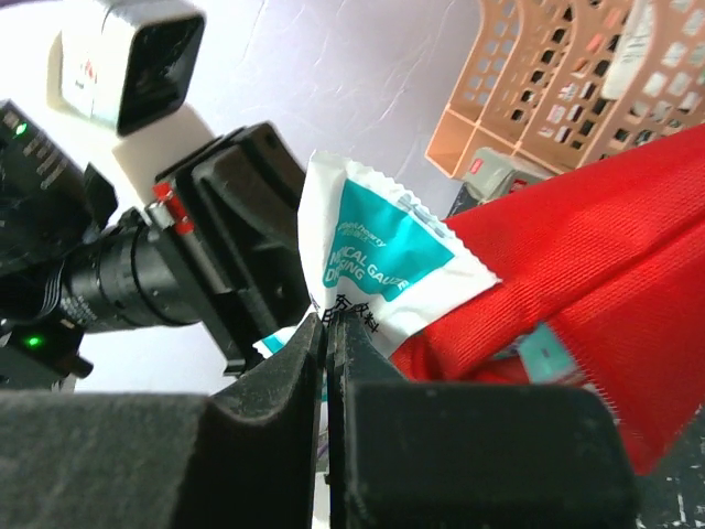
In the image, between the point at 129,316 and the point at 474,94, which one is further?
the point at 474,94

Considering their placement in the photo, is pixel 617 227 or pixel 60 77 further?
pixel 60 77

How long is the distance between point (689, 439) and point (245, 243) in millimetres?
340

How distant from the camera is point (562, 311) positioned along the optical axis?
0.120m

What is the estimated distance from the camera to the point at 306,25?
1.652ft

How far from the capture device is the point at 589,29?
35.7 centimetres

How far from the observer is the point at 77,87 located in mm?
144

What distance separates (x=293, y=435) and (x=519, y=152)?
1.278ft

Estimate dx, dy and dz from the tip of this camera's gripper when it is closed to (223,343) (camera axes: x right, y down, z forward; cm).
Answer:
(-4.8, 1.5, 3.6)

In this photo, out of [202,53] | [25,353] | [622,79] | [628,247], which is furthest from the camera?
[202,53]

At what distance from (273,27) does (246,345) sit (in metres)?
0.442

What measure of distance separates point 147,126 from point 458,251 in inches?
4.97

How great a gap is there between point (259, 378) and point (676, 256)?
11.0cm

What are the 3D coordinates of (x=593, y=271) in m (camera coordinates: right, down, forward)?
(0.066, 0.001, 0.119)

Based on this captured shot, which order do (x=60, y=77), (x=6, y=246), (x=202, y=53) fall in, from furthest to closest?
1. (x=202, y=53)
2. (x=6, y=246)
3. (x=60, y=77)

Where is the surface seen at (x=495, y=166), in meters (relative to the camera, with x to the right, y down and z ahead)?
(0.112, -0.080, 0.341)

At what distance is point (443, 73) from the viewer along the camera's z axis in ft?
1.858

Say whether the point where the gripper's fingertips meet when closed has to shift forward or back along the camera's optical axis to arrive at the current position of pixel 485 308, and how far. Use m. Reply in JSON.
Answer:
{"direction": "back", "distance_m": 0.024}

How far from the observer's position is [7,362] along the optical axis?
0.684ft

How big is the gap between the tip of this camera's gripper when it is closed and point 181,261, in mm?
63

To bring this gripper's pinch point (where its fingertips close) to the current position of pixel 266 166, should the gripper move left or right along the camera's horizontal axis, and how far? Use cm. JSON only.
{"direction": "left", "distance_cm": 2.7}

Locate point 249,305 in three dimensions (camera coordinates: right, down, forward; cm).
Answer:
(-4.4, 1.6, 18.3)

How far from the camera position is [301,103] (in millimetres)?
549

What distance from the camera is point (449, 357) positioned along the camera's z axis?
0.431 feet

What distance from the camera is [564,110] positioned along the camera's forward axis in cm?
39.3

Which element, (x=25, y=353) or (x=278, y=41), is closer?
(x=25, y=353)

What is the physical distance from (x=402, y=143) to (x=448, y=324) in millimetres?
516
